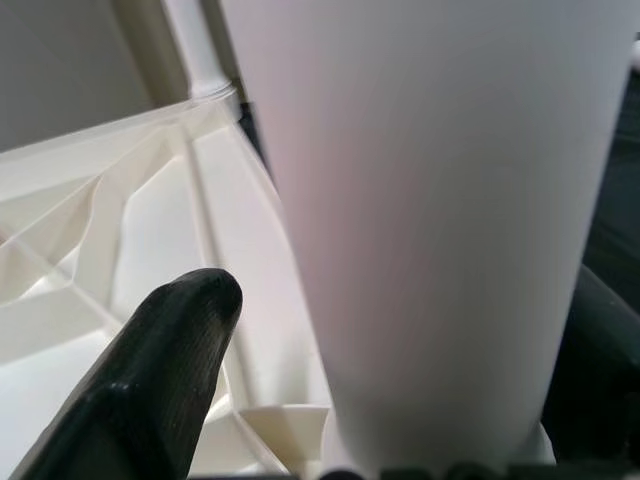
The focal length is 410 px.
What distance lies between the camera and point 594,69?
0.04 meters

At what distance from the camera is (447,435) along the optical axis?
6.1 cm

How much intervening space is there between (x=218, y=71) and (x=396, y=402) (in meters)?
0.46

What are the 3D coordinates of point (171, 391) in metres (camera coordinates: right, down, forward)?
(-0.024, 0.025, 0.063)

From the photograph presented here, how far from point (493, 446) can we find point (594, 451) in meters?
0.01

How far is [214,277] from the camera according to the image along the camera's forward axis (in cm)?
8.9

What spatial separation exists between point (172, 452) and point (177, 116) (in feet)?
1.42

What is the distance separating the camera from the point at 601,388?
57 mm

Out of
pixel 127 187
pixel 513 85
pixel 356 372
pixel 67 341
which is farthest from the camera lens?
pixel 127 187

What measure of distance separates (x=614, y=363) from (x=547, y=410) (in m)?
0.01

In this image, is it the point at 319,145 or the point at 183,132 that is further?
the point at 183,132

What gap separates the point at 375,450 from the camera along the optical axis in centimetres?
6.9

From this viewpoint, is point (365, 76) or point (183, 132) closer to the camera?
point (365, 76)

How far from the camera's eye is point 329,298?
5.9 centimetres

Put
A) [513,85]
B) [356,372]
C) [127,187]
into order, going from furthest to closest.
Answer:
[127,187] → [356,372] → [513,85]

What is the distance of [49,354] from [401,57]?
0.765 feet

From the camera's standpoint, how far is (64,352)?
0.669 feet

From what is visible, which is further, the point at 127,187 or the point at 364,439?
the point at 127,187

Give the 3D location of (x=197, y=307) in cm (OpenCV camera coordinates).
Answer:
(-2.4, 1.4, 7.7)

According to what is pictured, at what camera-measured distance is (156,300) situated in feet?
0.25

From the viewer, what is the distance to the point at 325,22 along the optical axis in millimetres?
41

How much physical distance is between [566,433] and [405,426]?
2.5 centimetres

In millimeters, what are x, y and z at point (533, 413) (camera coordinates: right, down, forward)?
(34, 28, 63)
